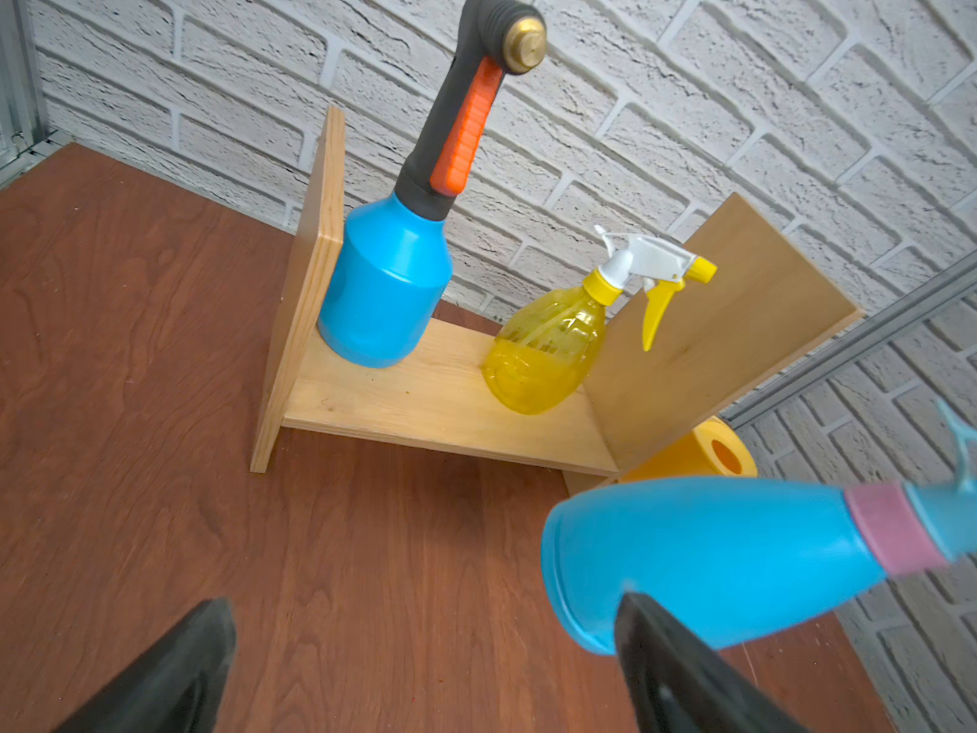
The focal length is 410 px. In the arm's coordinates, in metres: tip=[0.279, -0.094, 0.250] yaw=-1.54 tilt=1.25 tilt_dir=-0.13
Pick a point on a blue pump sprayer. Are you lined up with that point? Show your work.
Blue pump sprayer: at (748, 553)
Spot straight below the gripper: (259, 720)
Offset right in the image ≈ 0.144 m
Offset up in the image ≈ 0.036 m
Image right, in the arm's axes = (cos(yaw), sin(yaw)) = (cos(-1.54), sin(-1.54)) = (0.031, -1.000)
Image up, in the arm's axes = (-sin(yaw), cos(yaw)) = (1.000, 0.031)
Move = offset right * image right + offset up * image up = 0.144 * (0.031, -1.000) + 0.036 * (1.000, 0.031) = (0.040, -0.143) m
New position = tip + move = (0.279, -0.094) + (0.040, -0.143) = (0.319, -0.237) m
Length of the move = sqrt(0.040^2 + (-0.143)^2) = 0.148 m
Lined up (within 0.02 m)? 0.148 >= 0.02, so no
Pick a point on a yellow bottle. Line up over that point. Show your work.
Yellow bottle: at (549, 342)
Spot straight below the gripper: (259, 720)
Offset right in the image ≈ 0.159 m
Offset up in the image ≈ 0.240 m
Image right, in the arm's axes = (cos(yaw), sin(yaw)) = (cos(-1.54), sin(-1.54)) = (0.031, -1.000)
Image up, in the arm's axes = (-sin(yaw), cos(yaw)) = (1.000, 0.031)
Move = offset right * image right + offset up * image up = 0.159 * (0.031, -1.000) + 0.240 * (1.000, 0.031) = (0.245, -0.152) m
New position = tip + move = (0.279, -0.094) + (0.245, -0.152) = (0.524, -0.246) m
Length of the move = sqrt(0.245^2 + (-0.152)^2) = 0.288 m
Lined up before moving (within 0.02 m)? 0.288 >= 0.02, so no
